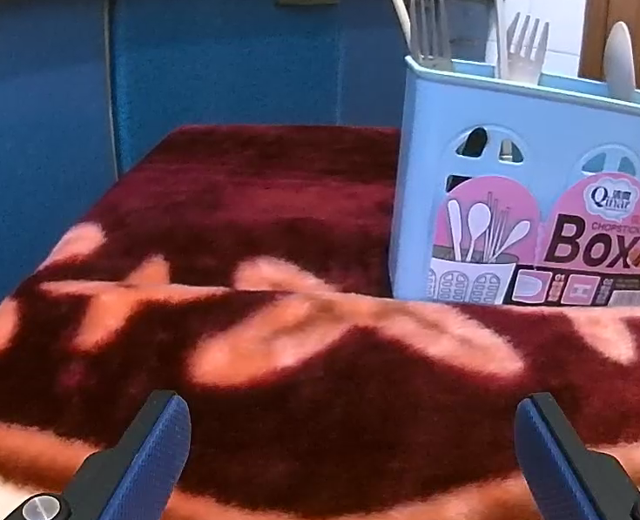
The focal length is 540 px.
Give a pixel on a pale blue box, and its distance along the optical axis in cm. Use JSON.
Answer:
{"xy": [553, 192], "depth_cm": 23.2}

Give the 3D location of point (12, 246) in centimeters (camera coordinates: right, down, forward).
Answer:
(-35.9, -1.6, 55.4)

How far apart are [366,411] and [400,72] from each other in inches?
41.61

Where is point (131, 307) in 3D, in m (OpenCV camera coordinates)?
(-0.090, 0.023, 0.246)

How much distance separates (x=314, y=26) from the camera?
85.5 cm

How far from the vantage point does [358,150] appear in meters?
0.483

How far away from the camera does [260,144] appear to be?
19.54 inches

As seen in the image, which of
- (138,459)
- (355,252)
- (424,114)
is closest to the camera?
(138,459)

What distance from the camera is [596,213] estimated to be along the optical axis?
23.3cm

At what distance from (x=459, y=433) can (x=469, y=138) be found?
0.126m

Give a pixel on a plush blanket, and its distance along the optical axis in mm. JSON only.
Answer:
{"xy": [370, 375], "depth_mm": 208}

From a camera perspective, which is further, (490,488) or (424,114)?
(424,114)

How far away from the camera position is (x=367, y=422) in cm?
18.6

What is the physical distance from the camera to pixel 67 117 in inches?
22.26

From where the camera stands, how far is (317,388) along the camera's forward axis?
202 mm

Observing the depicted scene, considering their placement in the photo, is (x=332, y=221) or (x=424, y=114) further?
(x=332, y=221)

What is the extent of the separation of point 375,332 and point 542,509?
14.4cm

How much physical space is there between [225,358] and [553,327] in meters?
0.150

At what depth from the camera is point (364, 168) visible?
43.1 cm
